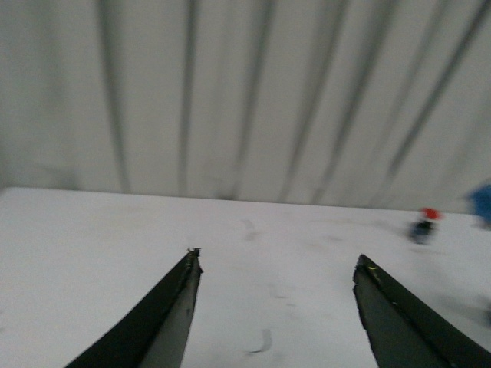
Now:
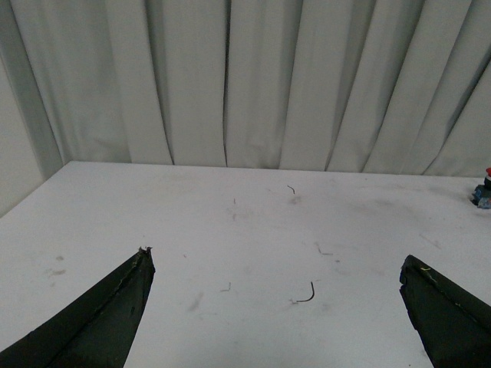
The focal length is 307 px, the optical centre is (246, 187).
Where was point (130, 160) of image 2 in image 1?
[80, 187]
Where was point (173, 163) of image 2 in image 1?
[128, 192]
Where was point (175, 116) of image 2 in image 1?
[131, 146]
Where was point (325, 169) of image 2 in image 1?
[281, 201]
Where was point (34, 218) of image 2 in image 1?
out of view
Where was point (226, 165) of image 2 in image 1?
[184, 195]
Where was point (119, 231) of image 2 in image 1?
[67, 274]
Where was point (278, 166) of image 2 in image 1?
[236, 197]
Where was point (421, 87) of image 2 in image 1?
[371, 134]
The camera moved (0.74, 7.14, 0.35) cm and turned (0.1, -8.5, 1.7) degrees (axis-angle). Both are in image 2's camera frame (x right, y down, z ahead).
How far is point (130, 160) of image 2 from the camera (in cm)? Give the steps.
Same point in image 1: (80, 187)
Lens distortion: small
With the camera's turn undone = (80, 187) rotated by (-0.1, 8.5, -1.7) degrees = (135, 191)
Parallax in y = 191 − 160 = 31 px
Pixels from centre = 191 − 187 = 4 px
Depth = (focal length × move down − pixels from centre × move ahead) ÷ parallax = (307 × 7.14 − 4 × 0.35) ÷ 31 = (2191.98 − 1.4) ÷ 31 = 2190.58 ÷ 31 = 70.7 cm
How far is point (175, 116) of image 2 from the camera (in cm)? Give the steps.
Same point in image 1: (131, 146)
Lens distortion: small
With the camera's turn undone = (131, 146) rotated by (-0.1, 8.5, -1.7) degrees = (179, 151)
Parallax in y = 151 − 116 = 35 px
Pixels from centre = 151 − 187 = -36 px
Depth = (focal length × move down − pixels from centre × move ahead) ÷ parallax = (307 × 7.14 − (-36) × 0.35) ÷ 35 = (2191.98 − (-12.6)) ÷ 35 = 2204.58 ÷ 35 = 63.0 cm
